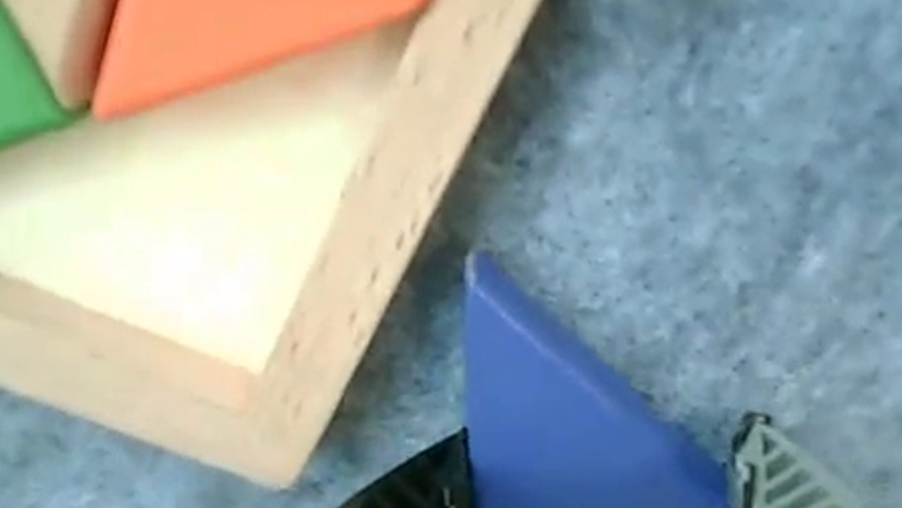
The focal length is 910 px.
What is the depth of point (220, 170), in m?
0.10
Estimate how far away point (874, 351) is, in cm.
11.4
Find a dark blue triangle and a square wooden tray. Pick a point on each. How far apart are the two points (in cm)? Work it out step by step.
Dark blue triangle: pixel (592, 490), depth ~ 11.4 cm
Square wooden tray: pixel (178, 273), depth ~ 10.6 cm
Difference across the image ~ 5.6 cm
Depth difference = 11.4 - 10.6 = 0.8 cm
Total distance = sqrt(difference across the image**2 + depth difference**2) = sqrt(5.6**2 + 0.8**2) = 5.7 cm
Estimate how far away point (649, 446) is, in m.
0.11
